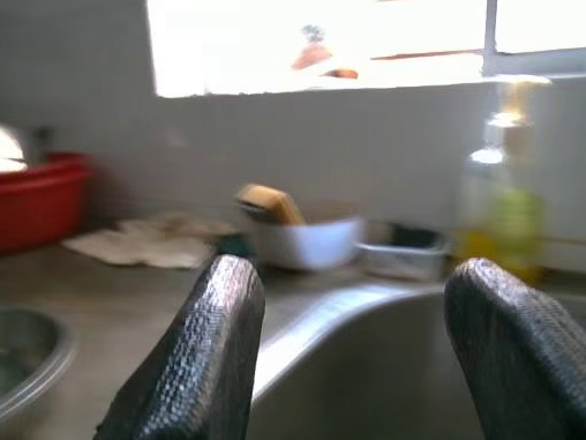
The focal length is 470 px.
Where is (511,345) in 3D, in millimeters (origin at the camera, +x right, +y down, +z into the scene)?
(34, 20, 71)

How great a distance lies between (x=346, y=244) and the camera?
48.7cm

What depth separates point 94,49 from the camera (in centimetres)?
79.1

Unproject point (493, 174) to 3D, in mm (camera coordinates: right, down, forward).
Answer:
(184, -42, 420)

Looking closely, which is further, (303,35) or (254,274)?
(303,35)

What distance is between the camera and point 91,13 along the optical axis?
30.66 inches

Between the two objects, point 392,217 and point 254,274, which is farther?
point 392,217

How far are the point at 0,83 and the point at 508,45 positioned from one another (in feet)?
2.939

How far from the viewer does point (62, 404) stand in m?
0.281

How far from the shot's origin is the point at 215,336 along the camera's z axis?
0.227 feet

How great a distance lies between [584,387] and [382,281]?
412mm

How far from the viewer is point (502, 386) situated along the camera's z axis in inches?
2.90

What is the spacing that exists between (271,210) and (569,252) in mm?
301

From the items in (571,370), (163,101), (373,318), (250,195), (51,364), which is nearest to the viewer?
(571,370)

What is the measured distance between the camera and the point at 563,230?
0.449 m

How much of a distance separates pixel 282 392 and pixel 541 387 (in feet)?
0.909

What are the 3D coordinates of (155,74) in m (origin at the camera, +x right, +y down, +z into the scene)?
(-0.211, -0.224, 0.732)

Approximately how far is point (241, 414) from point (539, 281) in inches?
17.56

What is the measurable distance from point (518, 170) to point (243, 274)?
38.4 centimetres

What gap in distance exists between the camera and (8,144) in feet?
2.108

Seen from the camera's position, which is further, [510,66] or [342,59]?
[342,59]

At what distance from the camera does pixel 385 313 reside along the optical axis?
16.43 inches

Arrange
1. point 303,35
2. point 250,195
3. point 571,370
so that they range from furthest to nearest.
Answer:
point 303,35
point 250,195
point 571,370
